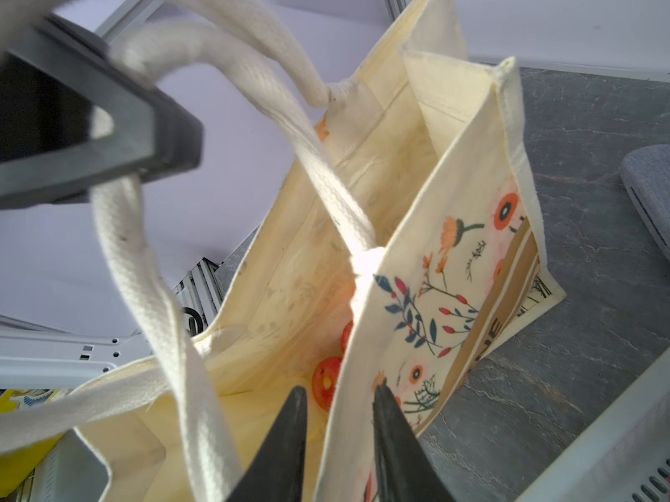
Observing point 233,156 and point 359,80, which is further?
point 233,156

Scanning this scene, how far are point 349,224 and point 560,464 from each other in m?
0.217

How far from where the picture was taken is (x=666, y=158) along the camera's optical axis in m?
0.304

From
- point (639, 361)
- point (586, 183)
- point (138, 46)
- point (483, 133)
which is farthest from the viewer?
point (586, 183)

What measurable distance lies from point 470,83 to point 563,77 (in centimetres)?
47.2

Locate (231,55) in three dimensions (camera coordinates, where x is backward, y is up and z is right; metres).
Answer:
(-0.095, 0.063, -0.035)

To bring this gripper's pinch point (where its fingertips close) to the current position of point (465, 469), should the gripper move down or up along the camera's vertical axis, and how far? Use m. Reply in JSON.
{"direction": "down", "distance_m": 0.163}

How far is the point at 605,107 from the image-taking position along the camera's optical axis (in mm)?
393

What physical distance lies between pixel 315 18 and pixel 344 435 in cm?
71.5

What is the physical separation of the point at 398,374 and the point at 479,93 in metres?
0.146

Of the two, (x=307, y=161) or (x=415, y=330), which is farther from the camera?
(x=415, y=330)

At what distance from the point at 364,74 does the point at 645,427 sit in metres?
0.301

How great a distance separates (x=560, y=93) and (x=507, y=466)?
1.645 feet

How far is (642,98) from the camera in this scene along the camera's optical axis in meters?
0.373

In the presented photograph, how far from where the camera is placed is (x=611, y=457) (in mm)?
193

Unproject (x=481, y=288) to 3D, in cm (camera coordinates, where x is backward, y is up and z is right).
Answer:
(-20.5, -2.5, 10.7)

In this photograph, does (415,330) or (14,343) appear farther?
(14,343)

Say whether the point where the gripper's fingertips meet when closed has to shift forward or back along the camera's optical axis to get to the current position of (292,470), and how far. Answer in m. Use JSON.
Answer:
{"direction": "back", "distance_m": 0.032}

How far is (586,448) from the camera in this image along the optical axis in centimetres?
18.9

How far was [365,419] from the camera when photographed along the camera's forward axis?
0.117 metres

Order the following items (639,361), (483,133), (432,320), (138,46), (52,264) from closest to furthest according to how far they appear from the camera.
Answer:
(138,46) < (483,133) < (432,320) < (639,361) < (52,264)

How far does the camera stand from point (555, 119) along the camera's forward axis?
1.385 feet

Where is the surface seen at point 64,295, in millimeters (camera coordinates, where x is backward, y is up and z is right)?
(-599, -86, -565)

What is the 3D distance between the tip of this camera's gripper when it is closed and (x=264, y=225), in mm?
124

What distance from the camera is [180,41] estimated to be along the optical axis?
0.086 m

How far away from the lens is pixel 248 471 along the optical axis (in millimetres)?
62

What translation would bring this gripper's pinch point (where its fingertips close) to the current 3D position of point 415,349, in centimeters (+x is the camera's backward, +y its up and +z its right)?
(-6.9, -0.6, 4.6)
